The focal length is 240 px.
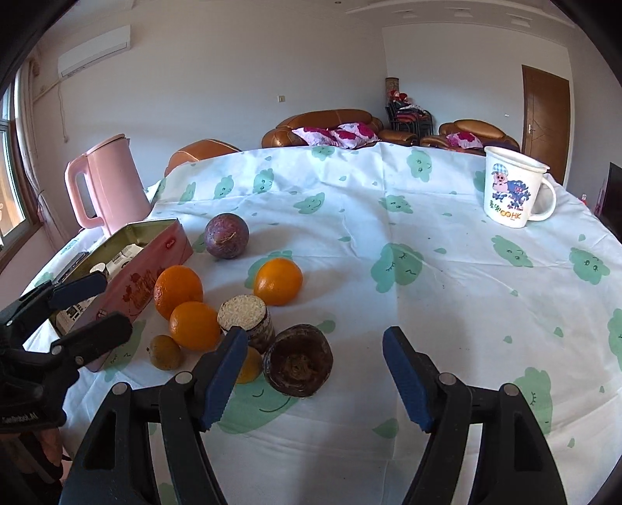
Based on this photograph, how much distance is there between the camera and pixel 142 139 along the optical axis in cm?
162.1

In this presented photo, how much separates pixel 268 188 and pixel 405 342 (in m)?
0.384

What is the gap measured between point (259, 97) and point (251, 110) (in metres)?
0.203

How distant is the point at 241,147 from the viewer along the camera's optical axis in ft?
7.929

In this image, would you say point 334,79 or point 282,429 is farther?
point 334,79

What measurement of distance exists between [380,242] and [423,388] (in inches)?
6.88

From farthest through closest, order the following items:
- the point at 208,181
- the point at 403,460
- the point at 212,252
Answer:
1. the point at 208,181
2. the point at 212,252
3. the point at 403,460

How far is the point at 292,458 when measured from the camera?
9.5 cm

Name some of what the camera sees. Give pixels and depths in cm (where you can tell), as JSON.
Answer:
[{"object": "printed white mug", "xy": [513, 187]}, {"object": "dark hollow fruit", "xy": [297, 361], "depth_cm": 12.0}, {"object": "pink kettle", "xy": [109, 187]}]

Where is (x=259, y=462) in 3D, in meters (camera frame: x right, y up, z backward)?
(-0.029, -0.104, -0.093)

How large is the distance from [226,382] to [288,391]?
0.160 ft

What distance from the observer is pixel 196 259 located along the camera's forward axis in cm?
26.0

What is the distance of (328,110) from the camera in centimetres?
274.7

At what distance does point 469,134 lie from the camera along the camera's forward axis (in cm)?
246.1

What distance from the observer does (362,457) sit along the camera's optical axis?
9.0 cm

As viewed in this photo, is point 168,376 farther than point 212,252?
No

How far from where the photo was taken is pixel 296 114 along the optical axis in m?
2.655

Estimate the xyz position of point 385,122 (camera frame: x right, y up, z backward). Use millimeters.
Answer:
(1325, 2678, -3671)
